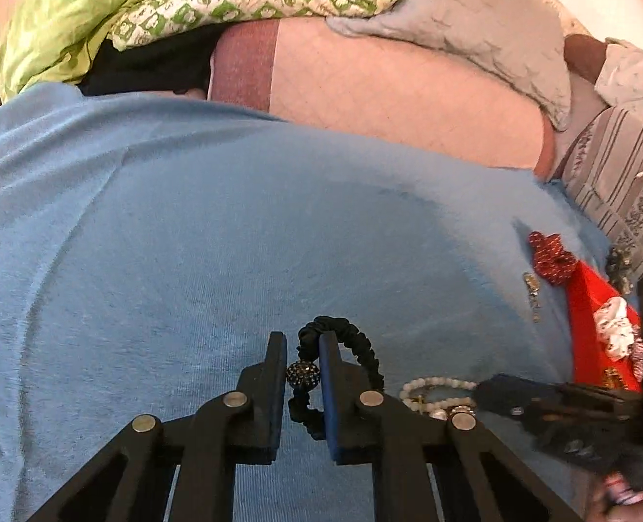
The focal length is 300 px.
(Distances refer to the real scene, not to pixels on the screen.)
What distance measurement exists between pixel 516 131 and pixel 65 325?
77.9 centimetres

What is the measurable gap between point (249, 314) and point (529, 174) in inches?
27.49

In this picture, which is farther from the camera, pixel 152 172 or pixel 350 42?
pixel 350 42

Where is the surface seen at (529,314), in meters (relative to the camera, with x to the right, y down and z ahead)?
(0.215, 0.054, 0.249)

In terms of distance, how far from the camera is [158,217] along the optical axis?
216 millimetres

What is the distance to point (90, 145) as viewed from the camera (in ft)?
0.81

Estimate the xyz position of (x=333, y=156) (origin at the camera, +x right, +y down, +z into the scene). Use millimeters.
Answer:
(16, -131, 360)

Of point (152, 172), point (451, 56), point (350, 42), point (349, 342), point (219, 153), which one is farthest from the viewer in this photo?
point (451, 56)

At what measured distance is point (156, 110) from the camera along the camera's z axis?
321mm

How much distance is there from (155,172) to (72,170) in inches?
3.82

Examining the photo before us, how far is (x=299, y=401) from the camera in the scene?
10.5 centimetres

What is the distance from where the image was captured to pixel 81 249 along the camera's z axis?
0.561 ft

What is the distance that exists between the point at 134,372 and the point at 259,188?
19.8 cm

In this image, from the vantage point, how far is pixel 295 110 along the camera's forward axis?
1.420ft

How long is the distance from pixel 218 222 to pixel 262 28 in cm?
36.1

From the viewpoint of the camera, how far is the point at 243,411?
7.1 cm

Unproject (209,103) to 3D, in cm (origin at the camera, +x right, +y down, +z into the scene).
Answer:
(-15.7, -22.6, 36.3)

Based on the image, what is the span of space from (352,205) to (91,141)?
31.2 cm

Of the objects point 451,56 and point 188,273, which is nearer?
point 188,273

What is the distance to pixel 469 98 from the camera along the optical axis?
46.5 cm

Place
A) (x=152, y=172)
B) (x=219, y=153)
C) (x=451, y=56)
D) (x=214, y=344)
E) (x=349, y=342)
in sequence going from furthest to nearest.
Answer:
1. (x=451, y=56)
2. (x=219, y=153)
3. (x=152, y=172)
4. (x=214, y=344)
5. (x=349, y=342)

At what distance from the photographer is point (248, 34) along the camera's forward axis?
362mm

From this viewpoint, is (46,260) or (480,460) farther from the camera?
(46,260)
